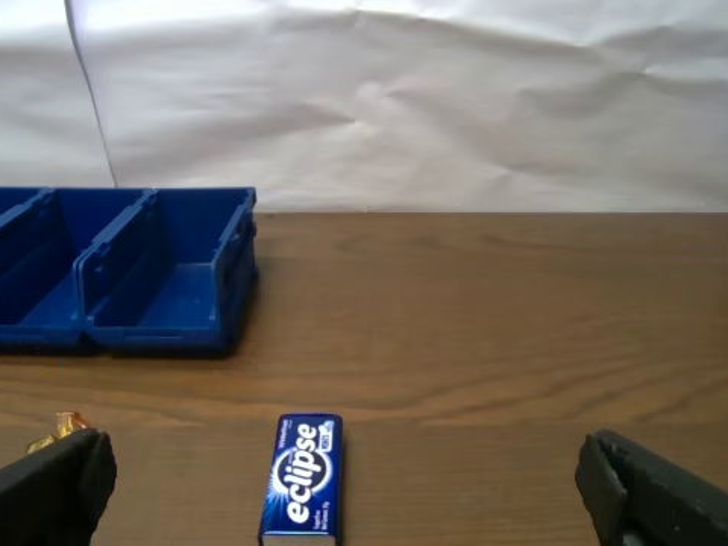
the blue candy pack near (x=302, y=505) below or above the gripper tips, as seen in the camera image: below
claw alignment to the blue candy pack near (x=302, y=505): left by 2.7 cm and down by 14.2 cm
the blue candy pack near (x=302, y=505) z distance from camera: 24.5 cm
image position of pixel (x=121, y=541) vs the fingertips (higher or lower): lower
